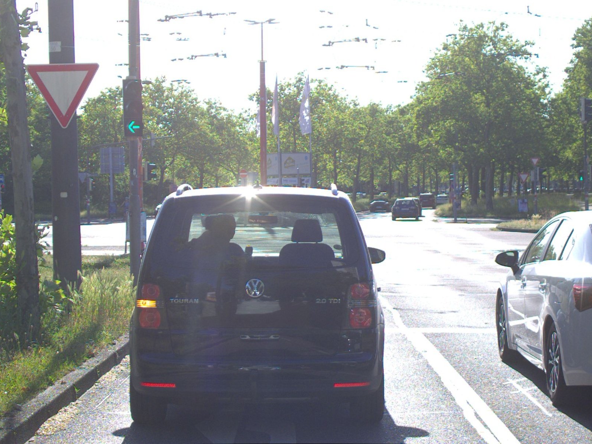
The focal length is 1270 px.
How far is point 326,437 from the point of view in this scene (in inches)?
325

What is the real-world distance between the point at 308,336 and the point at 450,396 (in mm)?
2408

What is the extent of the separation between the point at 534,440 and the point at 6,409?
3.45 metres

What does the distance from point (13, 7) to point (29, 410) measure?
16.8 feet

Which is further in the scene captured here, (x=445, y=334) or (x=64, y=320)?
(x=445, y=334)

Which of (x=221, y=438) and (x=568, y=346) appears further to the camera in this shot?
(x=568, y=346)

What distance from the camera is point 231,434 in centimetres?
831

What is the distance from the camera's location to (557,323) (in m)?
9.53

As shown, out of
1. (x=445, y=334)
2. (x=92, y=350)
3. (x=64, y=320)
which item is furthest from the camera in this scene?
(x=445, y=334)

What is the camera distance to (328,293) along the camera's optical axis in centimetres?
800

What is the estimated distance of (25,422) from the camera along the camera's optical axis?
8.08 metres

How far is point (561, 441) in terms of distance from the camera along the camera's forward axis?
8.16 metres

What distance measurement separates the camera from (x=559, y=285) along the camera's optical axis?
9.48m

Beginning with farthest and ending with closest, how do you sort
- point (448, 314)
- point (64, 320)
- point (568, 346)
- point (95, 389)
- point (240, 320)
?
1. point (448, 314)
2. point (64, 320)
3. point (95, 389)
4. point (568, 346)
5. point (240, 320)

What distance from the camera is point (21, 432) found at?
7771 millimetres

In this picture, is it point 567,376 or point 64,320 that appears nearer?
point 567,376

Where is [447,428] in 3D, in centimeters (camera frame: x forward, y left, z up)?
(861, -103, -139)

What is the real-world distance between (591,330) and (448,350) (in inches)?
173

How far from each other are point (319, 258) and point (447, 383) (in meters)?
3.07

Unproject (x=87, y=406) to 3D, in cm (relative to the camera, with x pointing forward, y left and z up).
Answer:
(943, 155, -137)

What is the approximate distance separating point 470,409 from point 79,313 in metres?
5.88

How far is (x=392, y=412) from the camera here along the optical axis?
9.24m

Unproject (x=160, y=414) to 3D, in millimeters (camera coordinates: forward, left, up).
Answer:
(8303, 887, -1250)
